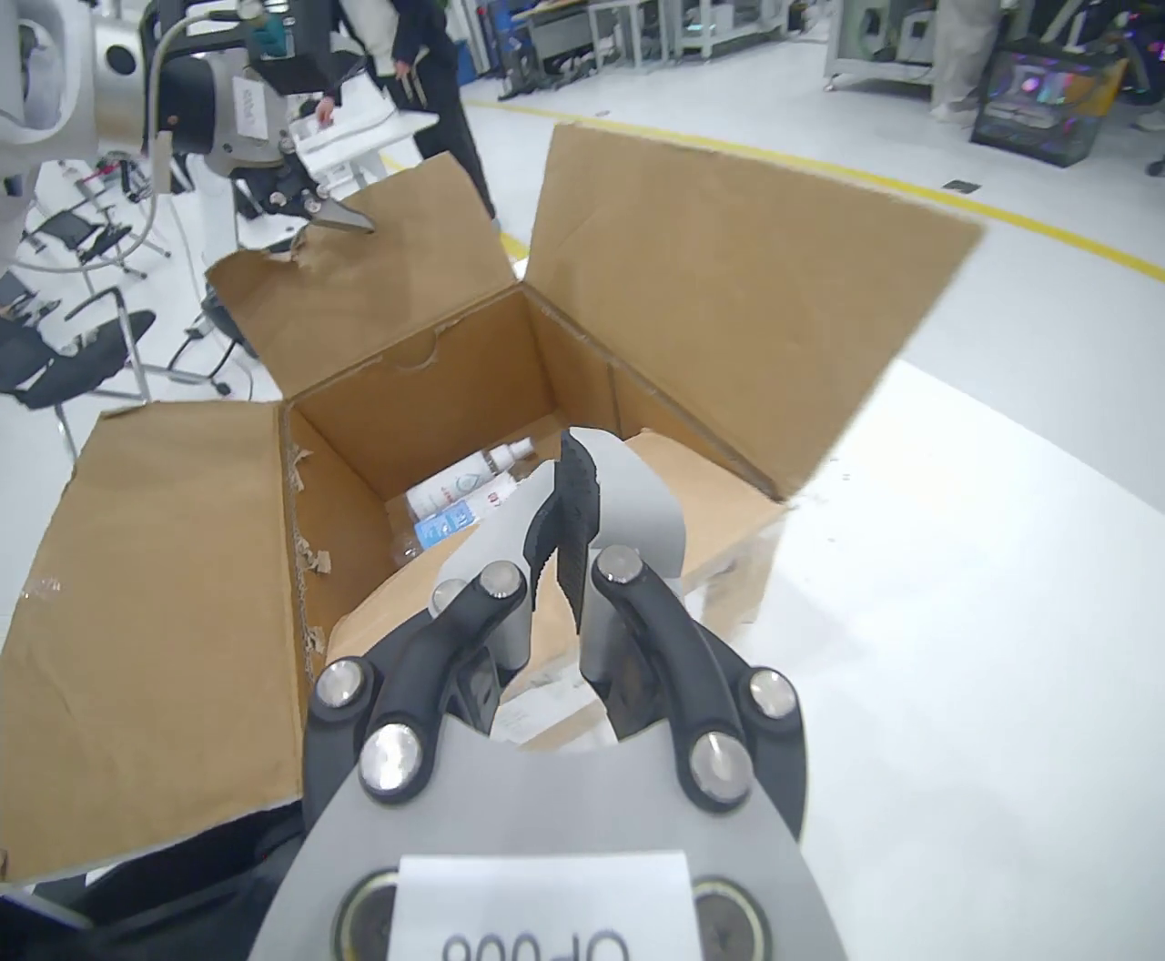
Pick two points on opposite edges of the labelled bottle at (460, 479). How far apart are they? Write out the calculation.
Physical size ≈ 13.4 cm
Edge pixels: (409, 509), (530, 440)
Size in pixels = √((530 − 409)² + (509 − 440)²) = 139 px
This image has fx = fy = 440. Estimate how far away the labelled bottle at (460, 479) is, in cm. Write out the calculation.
Depth = focal length × physical size / size in pixels = 440 × 13.4 / 139 = 42.4 cm
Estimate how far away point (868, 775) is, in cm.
24.5
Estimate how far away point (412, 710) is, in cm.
6.2
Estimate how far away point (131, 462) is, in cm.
26.9
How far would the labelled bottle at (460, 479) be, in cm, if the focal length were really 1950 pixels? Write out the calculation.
Depth = focal length × physical size / size in pixels = 1950 × 13.4 / 139 = 188.0 cm
